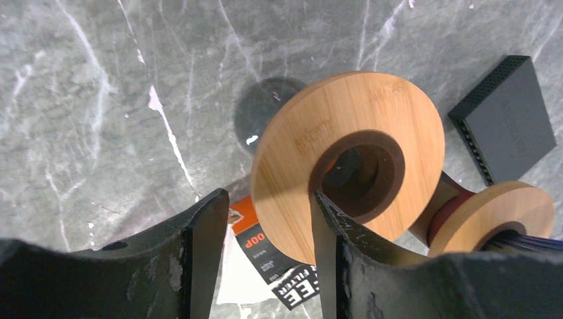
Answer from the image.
Given pixel <190, 72> and pixel <192, 279>, the farther one from the lens is pixel <190, 72>.
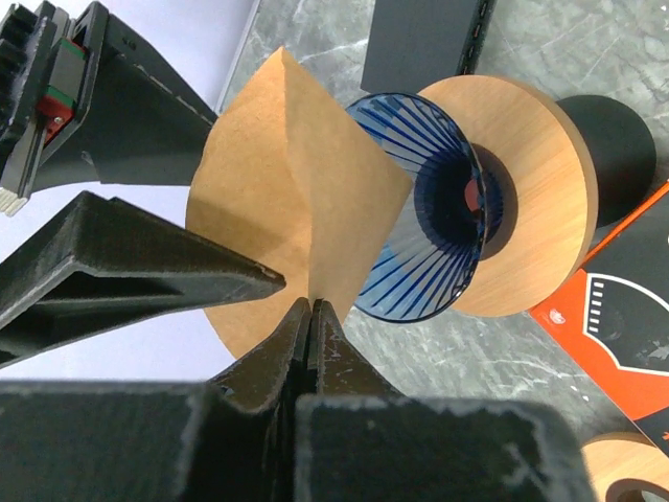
Given pixel <493, 270> and pixel <97, 98>, the farther one from the lens is pixel <493, 270>.
